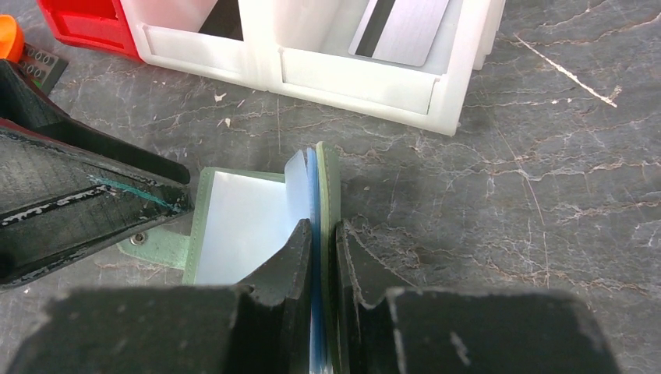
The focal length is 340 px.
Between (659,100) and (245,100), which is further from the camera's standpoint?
(245,100)

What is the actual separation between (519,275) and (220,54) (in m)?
0.22

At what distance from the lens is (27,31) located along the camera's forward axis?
1.269ft

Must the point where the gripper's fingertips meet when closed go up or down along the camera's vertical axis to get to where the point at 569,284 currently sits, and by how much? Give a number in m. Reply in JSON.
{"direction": "down", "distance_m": 0.030}

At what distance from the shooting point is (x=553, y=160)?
17.8 cm

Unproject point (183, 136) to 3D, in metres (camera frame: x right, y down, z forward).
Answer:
(-0.115, -0.041, 0.266)

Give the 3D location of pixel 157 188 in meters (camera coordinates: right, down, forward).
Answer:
(-0.079, 0.000, 0.155)

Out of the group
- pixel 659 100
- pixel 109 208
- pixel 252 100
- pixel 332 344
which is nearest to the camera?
pixel 332 344

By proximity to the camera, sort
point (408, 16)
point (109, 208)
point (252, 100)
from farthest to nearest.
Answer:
1. point (252, 100)
2. point (408, 16)
3. point (109, 208)

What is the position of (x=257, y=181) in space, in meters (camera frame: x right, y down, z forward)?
(-0.041, -0.004, 0.197)

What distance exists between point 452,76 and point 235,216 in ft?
0.45

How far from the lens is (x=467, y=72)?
0.15 meters

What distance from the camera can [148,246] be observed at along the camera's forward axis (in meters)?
0.25

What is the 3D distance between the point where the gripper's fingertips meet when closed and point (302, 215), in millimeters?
12

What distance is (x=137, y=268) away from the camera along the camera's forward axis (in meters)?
0.25

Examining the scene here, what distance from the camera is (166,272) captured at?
23.8 cm

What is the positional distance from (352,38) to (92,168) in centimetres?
17.7

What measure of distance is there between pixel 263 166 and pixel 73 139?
0.376ft

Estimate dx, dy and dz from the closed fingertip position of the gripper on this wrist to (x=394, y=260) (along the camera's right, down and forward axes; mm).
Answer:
(38, 24, 41)

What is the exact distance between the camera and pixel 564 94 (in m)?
0.18

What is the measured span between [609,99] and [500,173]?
6.8cm

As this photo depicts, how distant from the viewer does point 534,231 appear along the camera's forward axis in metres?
0.17

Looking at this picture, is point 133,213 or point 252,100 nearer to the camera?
point 133,213

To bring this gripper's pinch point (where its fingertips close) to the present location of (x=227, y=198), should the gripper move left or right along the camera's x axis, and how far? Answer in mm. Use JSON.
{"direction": "left", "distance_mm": 58}

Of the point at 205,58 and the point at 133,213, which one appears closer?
the point at 133,213

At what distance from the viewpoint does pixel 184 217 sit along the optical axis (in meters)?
0.24

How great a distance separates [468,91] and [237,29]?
190 millimetres
